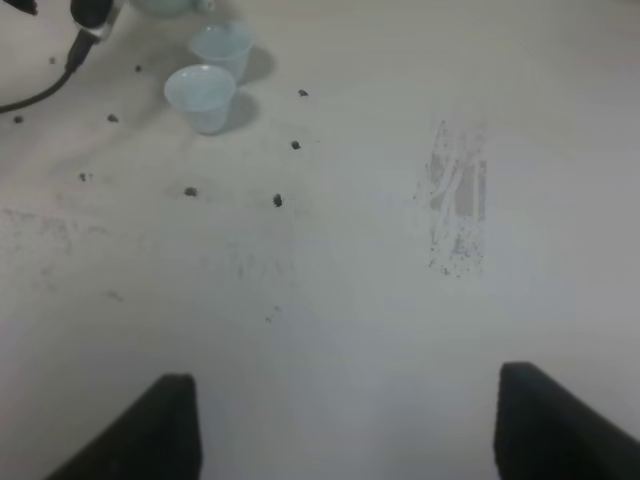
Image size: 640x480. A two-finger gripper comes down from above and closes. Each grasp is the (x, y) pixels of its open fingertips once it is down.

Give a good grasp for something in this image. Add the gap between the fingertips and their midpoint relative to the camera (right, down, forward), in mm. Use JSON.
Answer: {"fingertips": [[159, 117], [249, 103]], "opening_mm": 86, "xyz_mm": [-110, -108, 480]}

